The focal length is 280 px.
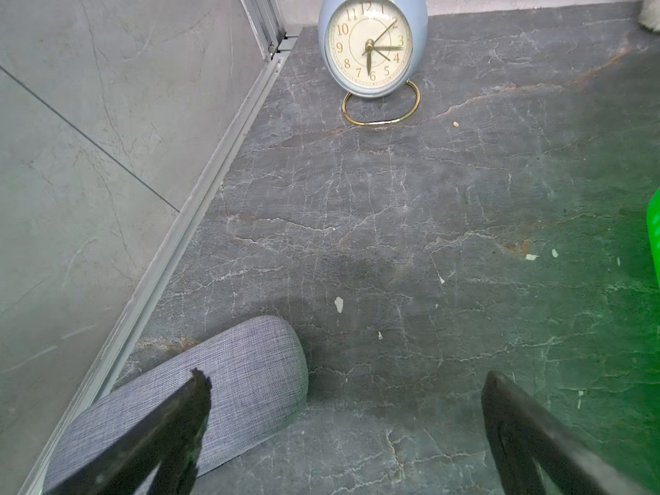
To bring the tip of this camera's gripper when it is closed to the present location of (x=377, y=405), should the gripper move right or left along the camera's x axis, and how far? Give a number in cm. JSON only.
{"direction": "right", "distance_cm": 2.3}

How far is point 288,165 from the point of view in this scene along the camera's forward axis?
10.45 inches

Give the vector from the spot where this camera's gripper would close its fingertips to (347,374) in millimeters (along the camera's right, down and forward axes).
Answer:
(6, 27, 78)

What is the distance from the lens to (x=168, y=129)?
1.004 feet

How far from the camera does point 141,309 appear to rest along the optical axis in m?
0.26

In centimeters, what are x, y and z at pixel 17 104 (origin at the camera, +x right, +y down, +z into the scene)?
(-21.9, -9.5, 20.5)

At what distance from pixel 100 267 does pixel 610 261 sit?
398mm

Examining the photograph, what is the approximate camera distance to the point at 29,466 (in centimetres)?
24.0

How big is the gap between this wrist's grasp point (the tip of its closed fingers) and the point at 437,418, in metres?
0.09

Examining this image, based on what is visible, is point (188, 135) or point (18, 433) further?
point (188, 135)

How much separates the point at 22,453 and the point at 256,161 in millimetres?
287

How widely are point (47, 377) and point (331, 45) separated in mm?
347

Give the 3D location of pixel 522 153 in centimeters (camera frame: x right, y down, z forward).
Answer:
(15.0, -6.9, 20.5)

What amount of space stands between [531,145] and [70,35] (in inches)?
14.57

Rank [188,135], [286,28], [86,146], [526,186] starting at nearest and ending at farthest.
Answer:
[526,186] → [86,146] → [188,135] → [286,28]

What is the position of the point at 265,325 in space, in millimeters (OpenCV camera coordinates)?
(-37, 43, 169)

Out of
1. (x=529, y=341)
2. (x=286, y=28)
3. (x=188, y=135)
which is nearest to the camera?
(x=529, y=341)

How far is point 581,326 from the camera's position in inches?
5.96

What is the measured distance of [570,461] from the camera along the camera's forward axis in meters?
0.06

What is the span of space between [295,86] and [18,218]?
0.863 ft

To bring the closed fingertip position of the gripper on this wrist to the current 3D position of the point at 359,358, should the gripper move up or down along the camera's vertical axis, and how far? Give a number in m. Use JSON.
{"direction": "down", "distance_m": 0.019}

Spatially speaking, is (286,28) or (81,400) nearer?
(81,400)

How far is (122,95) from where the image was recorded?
10.31 inches

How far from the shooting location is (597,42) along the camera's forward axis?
0.760 ft

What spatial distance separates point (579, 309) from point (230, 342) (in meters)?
0.20

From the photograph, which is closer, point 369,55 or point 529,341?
point 529,341

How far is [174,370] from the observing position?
0.553 ft
